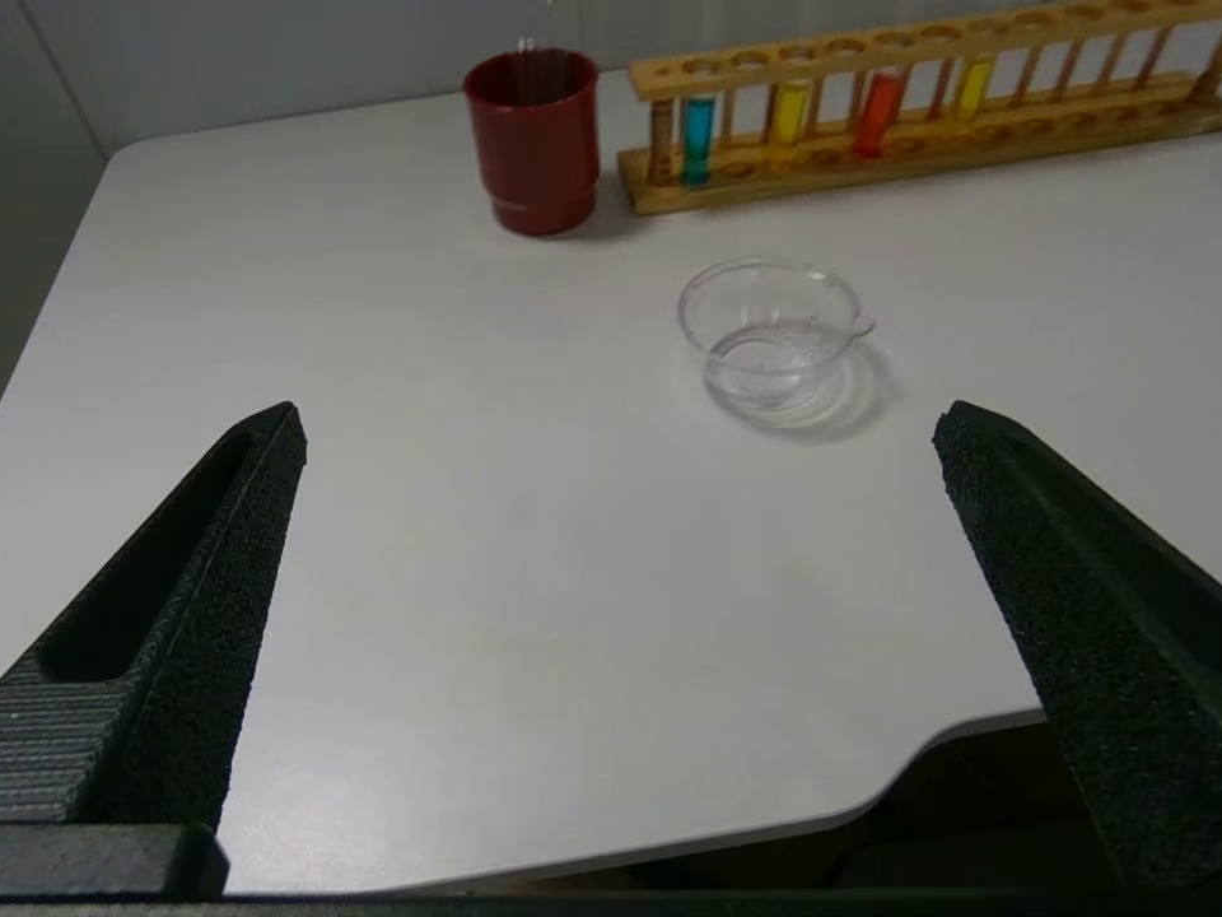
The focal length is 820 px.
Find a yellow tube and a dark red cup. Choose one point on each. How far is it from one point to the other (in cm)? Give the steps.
Yellow tube: pixel (978, 65), depth ≈ 49.9 cm
Dark red cup: pixel (547, 129), depth ≈ 47.1 cm
Gap in the image plane ≈ 26.8 cm
Depth gap = 49.9 − 47.1 = 2.8 cm
Straight-line distance = √(gap in the image plane² + depth gap²) = √(26.8² + 2.8²) = 26.9 cm
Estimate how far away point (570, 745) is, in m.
0.310
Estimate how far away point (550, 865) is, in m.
0.285
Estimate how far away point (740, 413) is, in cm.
41.3
